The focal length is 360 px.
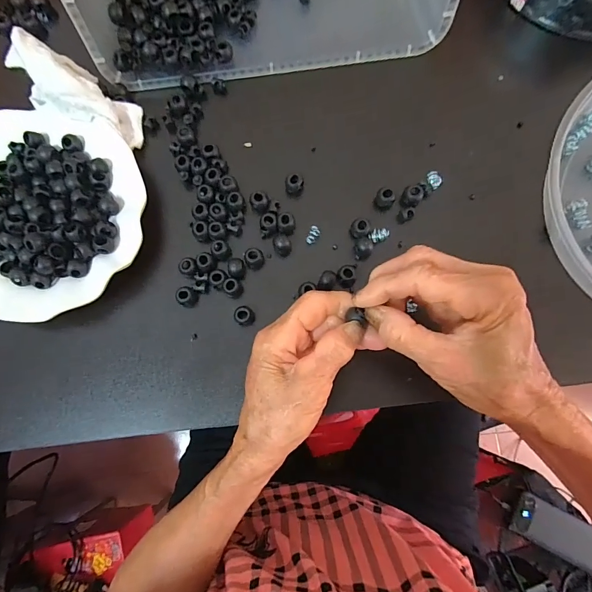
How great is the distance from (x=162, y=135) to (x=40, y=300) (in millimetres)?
180

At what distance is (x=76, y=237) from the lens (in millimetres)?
280

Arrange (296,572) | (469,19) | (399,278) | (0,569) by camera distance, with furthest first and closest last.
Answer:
(0,569) > (469,19) > (296,572) > (399,278)

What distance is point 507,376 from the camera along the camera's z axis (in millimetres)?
200

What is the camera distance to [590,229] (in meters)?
0.30

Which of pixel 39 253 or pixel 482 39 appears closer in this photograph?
pixel 39 253

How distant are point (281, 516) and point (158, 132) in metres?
0.39

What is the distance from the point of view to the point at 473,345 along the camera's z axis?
0.20 m

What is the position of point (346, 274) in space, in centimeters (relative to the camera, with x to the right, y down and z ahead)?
(3.9, -1.5, 29.2)

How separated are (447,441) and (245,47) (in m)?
0.50

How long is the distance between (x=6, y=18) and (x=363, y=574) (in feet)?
1.96

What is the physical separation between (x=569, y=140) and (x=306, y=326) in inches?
10.50

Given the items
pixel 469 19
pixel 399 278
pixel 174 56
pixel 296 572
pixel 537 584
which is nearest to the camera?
pixel 399 278

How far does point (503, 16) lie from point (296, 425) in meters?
0.41

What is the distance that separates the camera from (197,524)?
24.8 centimetres

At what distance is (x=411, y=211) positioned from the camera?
1.000 ft

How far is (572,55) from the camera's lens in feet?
1.24

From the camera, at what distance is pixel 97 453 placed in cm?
122.4

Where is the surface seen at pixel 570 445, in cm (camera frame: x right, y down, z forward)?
(15.3, 8.5, 20.7)

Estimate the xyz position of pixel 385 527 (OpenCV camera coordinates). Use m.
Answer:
(0.081, 0.214, 0.319)

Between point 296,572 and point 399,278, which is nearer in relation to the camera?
point 399,278

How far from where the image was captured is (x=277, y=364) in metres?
0.23
